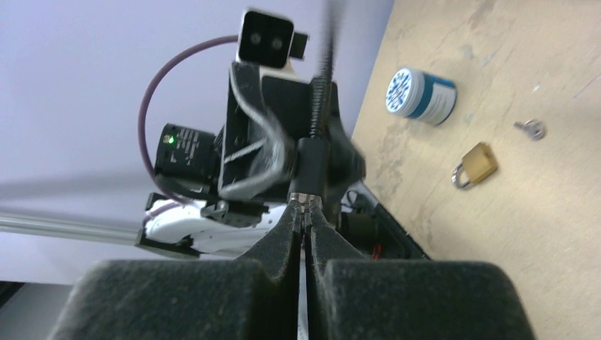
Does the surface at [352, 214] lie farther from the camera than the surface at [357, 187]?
No.

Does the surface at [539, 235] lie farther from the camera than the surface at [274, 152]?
Yes.

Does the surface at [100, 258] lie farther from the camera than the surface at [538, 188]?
Yes.

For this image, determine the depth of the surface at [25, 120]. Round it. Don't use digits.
Sixty-two centimetres.

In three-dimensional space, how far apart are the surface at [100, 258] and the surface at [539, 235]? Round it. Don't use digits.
One hundred eight centimetres.

